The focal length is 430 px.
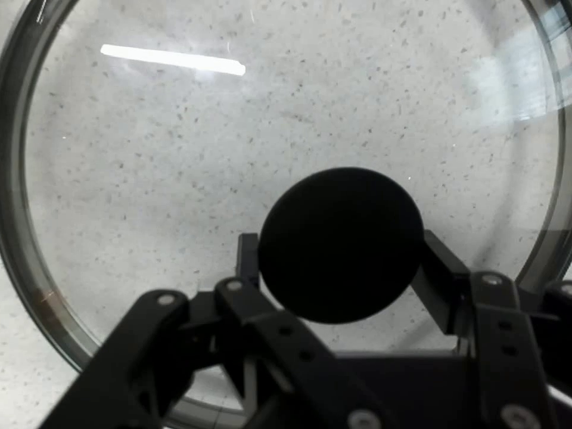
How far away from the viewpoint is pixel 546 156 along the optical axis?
0.868 feet

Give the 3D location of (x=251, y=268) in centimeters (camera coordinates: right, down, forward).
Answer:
(-1.1, 1.7, 13.8)

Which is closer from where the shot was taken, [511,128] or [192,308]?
[192,308]

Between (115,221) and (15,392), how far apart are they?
136 mm

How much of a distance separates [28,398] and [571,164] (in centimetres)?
33.9

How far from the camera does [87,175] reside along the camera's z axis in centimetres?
22.2

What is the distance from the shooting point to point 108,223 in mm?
233

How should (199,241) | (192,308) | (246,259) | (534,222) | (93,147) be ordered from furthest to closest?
1. (534,222)
2. (199,241)
3. (93,147)
4. (246,259)
5. (192,308)

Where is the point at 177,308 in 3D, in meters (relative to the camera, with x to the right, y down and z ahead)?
(-0.028, 0.024, 0.111)

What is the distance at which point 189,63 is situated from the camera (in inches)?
8.27

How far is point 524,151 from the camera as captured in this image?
0.261m

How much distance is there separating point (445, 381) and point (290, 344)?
3.1 centimetres

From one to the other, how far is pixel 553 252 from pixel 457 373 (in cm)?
17.7

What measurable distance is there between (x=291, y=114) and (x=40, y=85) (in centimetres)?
12.5

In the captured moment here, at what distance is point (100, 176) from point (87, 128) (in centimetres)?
2.6

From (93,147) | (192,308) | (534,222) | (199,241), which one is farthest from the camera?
(534,222)

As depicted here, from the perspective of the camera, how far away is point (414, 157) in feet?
0.818

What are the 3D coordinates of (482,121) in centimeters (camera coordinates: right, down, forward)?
(10.8, -5.2, 24.9)

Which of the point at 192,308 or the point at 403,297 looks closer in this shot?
the point at 192,308

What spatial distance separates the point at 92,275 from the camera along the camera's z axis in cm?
24.3

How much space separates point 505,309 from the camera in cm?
10.4

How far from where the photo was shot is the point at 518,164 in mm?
263

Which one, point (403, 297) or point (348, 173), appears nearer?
point (348, 173)
